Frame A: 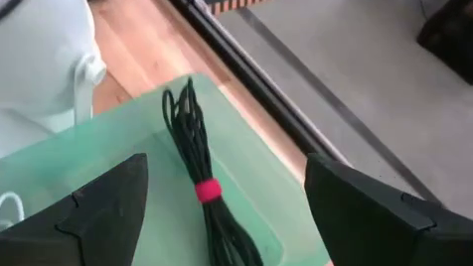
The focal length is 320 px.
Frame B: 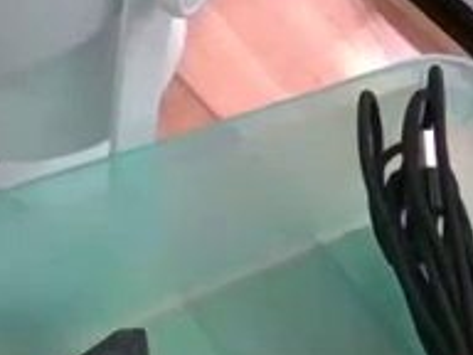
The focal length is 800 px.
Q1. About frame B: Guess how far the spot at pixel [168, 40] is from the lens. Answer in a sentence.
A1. The range from the camera to the spot at pixel [168, 40] is 0.210 m.

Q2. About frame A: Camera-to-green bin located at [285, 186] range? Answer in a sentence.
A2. The green bin located at [285, 186] appears at a camera distance of 0.343 m.

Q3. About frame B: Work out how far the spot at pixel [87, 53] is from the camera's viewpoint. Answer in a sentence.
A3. Relative to the camera, the spot at pixel [87, 53] sits at a depth of 0.199 m.

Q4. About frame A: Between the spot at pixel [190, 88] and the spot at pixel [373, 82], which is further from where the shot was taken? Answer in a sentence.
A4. Comparing the spot at pixel [190, 88] and the spot at pixel [373, 82], the more distant object is the spot at pixel [373, 82].

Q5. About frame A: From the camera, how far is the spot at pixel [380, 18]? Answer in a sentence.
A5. The spot at pixel [380, 18] has a depth from the camera of 2.241 m.

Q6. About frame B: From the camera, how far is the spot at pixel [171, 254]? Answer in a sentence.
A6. The camera sees the spot at pixel [171, 254] at a depth of 0.249 m.

